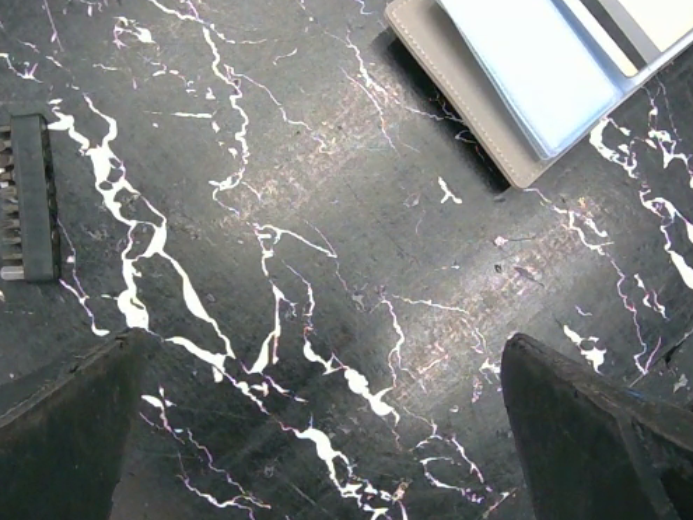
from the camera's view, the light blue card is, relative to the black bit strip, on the right.
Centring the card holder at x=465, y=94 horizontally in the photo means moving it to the left.
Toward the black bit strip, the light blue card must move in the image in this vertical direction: down.
